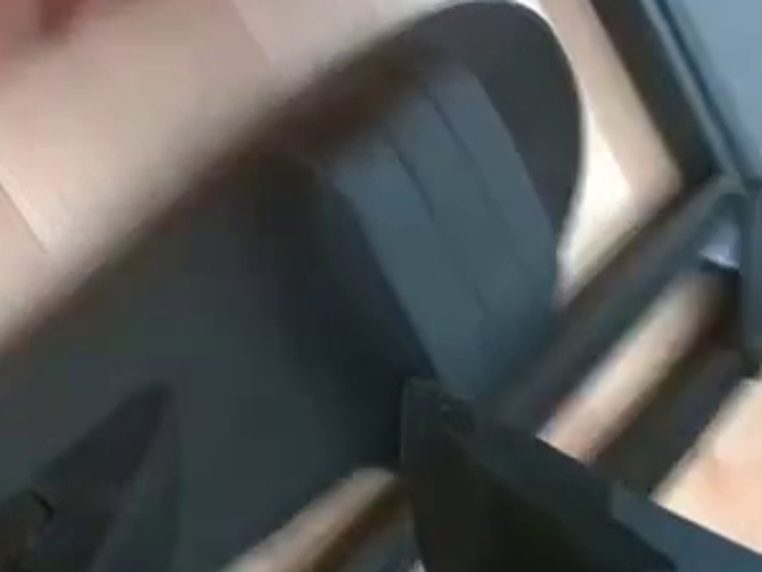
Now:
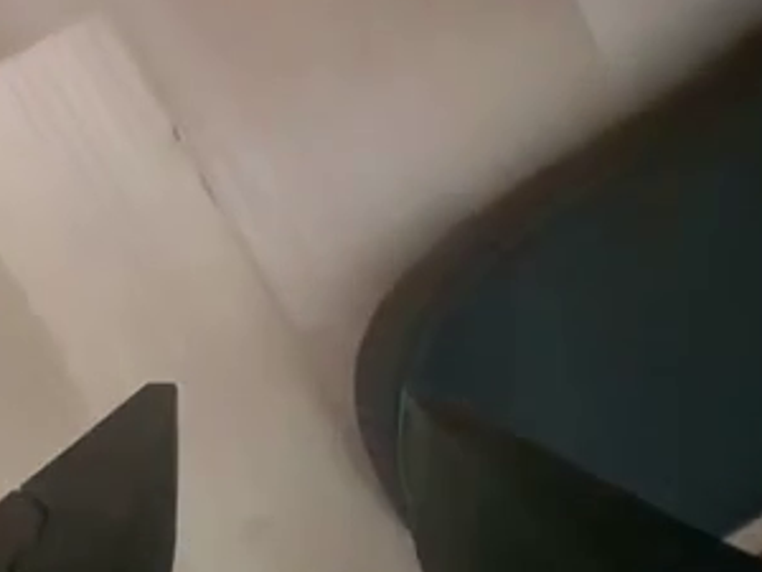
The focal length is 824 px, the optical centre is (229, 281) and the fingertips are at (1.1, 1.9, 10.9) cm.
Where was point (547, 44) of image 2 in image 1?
[2, 248]
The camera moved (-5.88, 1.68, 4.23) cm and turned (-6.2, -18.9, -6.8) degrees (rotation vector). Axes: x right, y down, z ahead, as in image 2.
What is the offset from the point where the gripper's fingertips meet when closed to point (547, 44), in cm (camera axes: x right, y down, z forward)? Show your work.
Same point in image 1: (2, 248)
Lens distortion: small
Without the rotation = (2, 248) rotated by (6.2, 18.9, 6.8) degrees = (289, 150)
Disparity in x = 289 - 547 = -258 px
Pixels from centre = 289 - 229 = 60 px
Depth = (focal length * move right - pixels from centre * move ahead) / disparity = (824 * (-5.88) - 60 * 4.23) / (-258) = (-4845.12 - 253.8) / (-258) = -5098.92 / (-258) = 19.8 cm
Right of the camera = (x - centre x) * depth / focal length = (547 - 229) * 19.8 / 824 = 7.6 cm
Down from the camera = (y - centre y) * depth / focal length = (44 - 281) * 19.8 / 824 = -5.7 cm
Offset = (right, down, depth) - fingertips = (7.6, -5.7, 19.8) - (1.1, 1.9, 10.9) = (6.5, -7.6, 8.9) cm
Would the fingertips close on that exact spot? no
